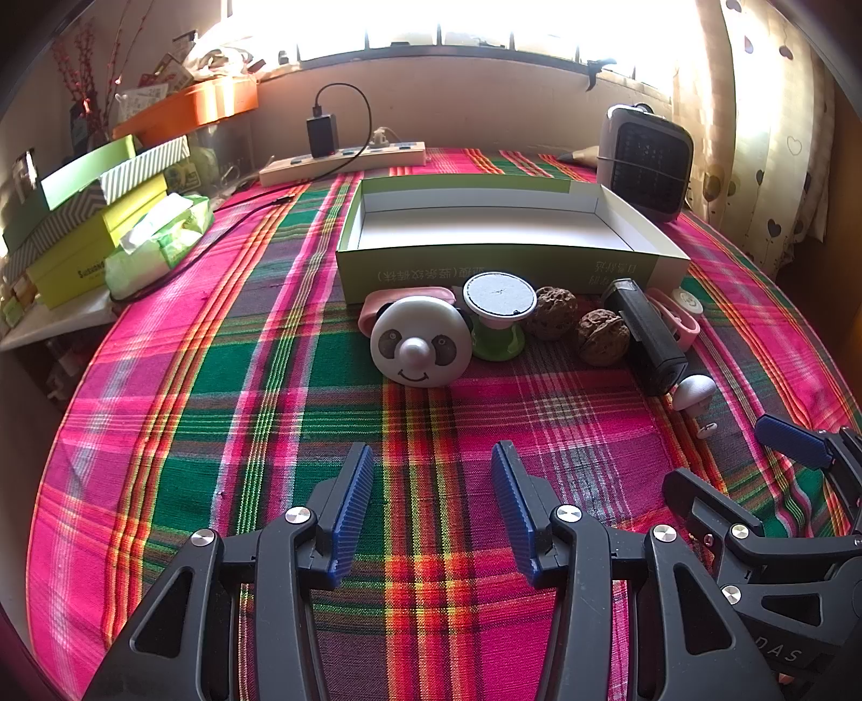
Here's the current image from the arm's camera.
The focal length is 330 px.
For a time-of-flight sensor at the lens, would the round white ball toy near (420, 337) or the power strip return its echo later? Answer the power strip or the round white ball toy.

the power strip

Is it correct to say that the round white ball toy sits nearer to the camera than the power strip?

yes

